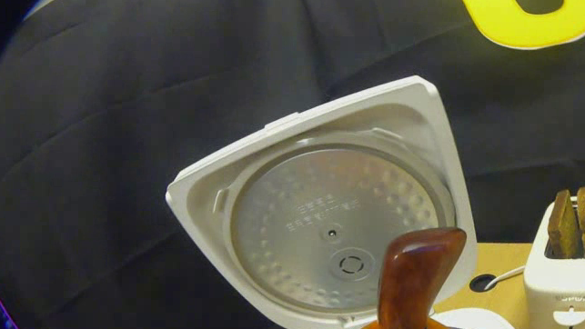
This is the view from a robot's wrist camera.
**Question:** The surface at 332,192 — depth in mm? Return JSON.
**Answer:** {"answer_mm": 219}

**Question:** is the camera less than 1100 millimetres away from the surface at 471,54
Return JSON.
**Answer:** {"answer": true}

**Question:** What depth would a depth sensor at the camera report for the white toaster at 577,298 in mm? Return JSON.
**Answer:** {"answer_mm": 137}

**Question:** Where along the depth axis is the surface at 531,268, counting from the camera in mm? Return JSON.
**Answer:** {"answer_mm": 203}

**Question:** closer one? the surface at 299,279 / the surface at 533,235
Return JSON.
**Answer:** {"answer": "surface at 299,279"}

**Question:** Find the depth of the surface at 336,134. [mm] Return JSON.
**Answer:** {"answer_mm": 203}

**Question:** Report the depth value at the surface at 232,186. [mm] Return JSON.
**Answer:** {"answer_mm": 225}

